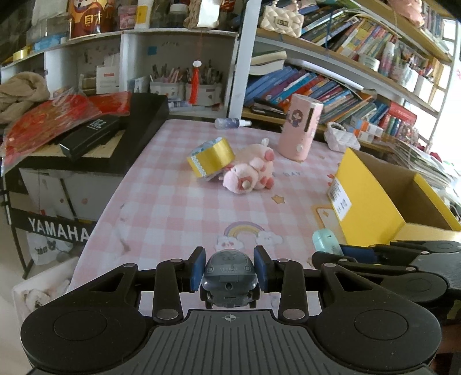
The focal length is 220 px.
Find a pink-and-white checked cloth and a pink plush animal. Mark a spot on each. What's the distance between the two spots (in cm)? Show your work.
Pink-and-white checked cloth: pixel (160, 213), depth ≈ 32.4 cm
Pink plush animal: pixel (250, 171), depth ≈ 36.5 cm
Offset in the image plane ≈ 15.8 cm
Depth offset = 36.5 - 32.4 = 4.1 cm
Straight-line distance = √(offset in the image plane² + depth offset²) = √(15.8² + 4.1²) = 16.3 cm
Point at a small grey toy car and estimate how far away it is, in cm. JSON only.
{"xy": [229, 281], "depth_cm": 11.4}
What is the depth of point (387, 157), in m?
0.753
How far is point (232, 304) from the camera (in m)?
0.117
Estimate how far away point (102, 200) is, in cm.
95.3
